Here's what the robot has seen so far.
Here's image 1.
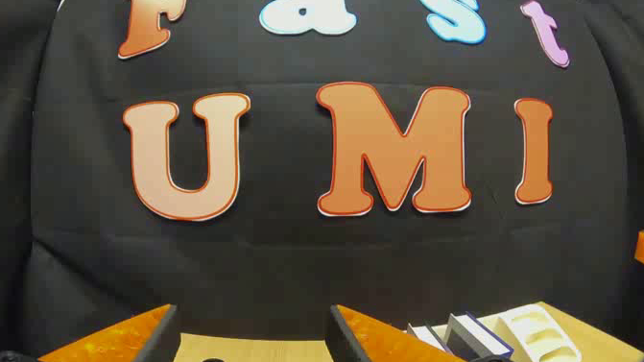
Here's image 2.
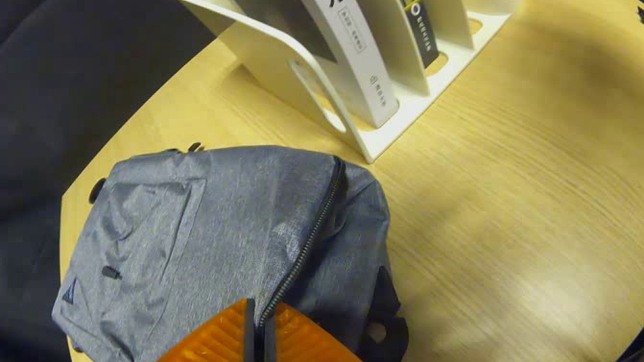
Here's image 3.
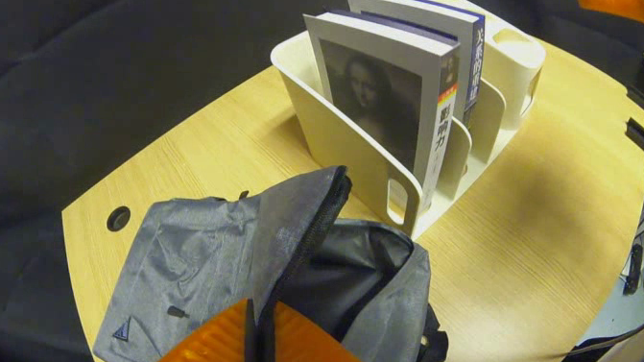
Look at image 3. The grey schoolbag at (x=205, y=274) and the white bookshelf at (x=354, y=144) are 24.6 centimeters apart.
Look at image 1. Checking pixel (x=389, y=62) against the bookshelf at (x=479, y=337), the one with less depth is the bookshelf at (x=479, y=337).
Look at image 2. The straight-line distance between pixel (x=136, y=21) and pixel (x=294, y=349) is 59.6 centimeters.
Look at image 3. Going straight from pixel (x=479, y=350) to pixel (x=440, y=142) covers 26.6 centimeters.
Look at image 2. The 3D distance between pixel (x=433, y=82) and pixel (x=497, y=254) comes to 18.6 centimeters.
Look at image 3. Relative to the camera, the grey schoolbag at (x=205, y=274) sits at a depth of 33.9 centimeters.
